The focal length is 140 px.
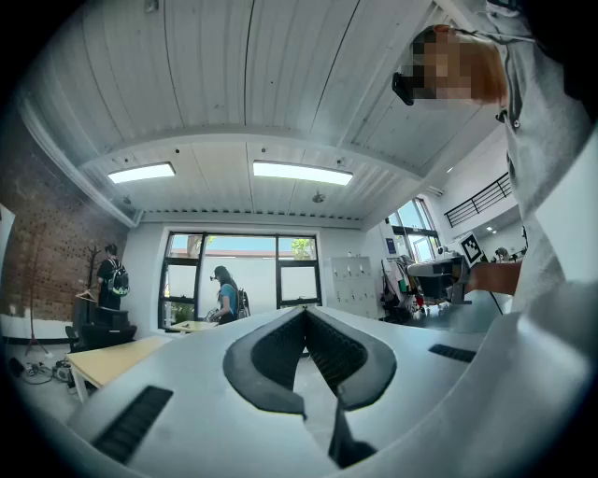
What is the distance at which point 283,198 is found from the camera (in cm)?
254.9

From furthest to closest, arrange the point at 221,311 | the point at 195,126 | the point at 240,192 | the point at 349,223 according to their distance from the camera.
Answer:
the point at 349,223 → the point at 240,192 → the point at 221,311 → the point at 195,126

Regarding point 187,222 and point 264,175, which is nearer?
point 264,175

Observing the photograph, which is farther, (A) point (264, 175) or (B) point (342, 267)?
(B) point (342, 267)

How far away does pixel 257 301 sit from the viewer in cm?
271.0

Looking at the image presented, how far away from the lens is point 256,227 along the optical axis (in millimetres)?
2950

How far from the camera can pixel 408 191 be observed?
2.097 metres

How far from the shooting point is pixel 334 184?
7.470ft

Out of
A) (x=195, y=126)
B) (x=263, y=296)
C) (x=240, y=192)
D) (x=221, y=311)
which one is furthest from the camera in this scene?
(x=263, y=296)

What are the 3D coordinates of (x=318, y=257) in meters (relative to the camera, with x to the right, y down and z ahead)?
(0.365, 0.454, 3.282)

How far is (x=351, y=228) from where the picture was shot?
3518mm

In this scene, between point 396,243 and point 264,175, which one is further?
point 396,243

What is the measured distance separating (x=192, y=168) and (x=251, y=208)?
1334 millimetres

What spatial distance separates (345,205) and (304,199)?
0.924 metres

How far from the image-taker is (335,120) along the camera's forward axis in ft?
4.177

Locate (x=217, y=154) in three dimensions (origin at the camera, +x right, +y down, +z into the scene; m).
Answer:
(-1.106, -1.085, 1.514)

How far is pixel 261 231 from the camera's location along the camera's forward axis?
3089 millimetres

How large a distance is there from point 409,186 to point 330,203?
153.1 centimetres

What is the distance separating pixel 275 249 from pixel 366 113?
293.4cm

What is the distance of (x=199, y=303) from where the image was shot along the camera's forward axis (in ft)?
7.792

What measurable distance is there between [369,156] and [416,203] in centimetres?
601.0

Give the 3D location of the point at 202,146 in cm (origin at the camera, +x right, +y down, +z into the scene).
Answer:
(-124.3, -114.1, 135.1)

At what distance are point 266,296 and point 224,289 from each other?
1.288m
